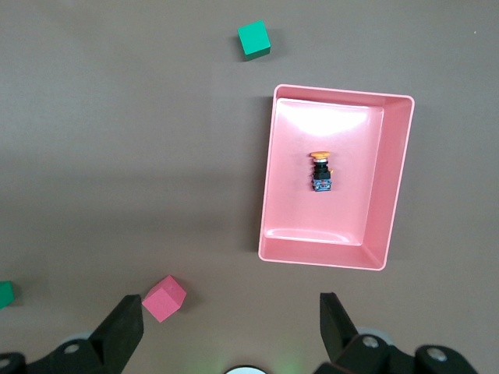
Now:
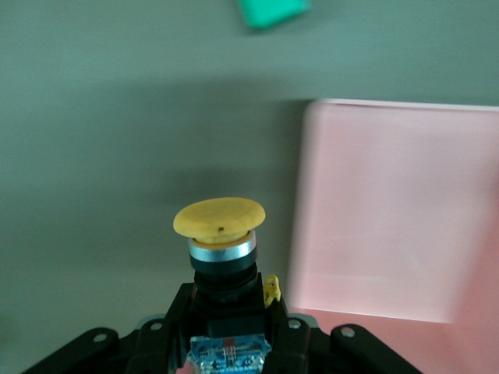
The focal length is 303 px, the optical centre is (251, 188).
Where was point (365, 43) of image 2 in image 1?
[304, 66]
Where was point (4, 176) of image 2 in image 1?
[69, 139]
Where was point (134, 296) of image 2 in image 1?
[148, 234]
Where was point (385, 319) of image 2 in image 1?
[324, 244]
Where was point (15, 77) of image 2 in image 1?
[96, 74]
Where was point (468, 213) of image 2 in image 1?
[368, 166]
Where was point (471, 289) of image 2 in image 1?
[373, 215]
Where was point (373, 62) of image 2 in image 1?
[308, 77]
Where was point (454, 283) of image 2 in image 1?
[365, 215]
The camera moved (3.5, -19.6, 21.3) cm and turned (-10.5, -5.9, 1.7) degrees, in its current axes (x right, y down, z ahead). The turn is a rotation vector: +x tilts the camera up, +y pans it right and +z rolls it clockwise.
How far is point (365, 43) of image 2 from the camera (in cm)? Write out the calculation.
Same point in image 1: (304, 66)
Lens distortion: small
Corrected for the turn = (304, 66) rotated by (10.5, 5.9, -1.7) degrees = (339, -11)
Disparity in y = -11 − 43 = -54 px
Pixels from centre = -11 − 188 = -199 px
Depth = (focal length × move down − pixels from centre × move ahead) / disparity = (303 × (-19.6) − (-199) × 21.3) / (-54) = (-5938.8 − (-4238.7)) / (-54) = -1700.1 / (-54) = 31.5 cm
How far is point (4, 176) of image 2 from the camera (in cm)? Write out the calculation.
Same point in image 1: (69, 139)
Lens distortion: small
Corrected for the turn = (69, 139) rotated by (10.5, 5.9, -1.7) degrees = (100, 89)
Disparity in x = 100 − 4 = 96 px
Pixels from centre = 100 − 251 = -151 px
Depth = (focal length × move right − pixels from centre × move ahead) / disparity = (303 × 3.5 − (-151) × 21.3) / 96 = (1060.5 − (-3216.3)) / 96 = 4276.8 / 96 = 44.6 cm
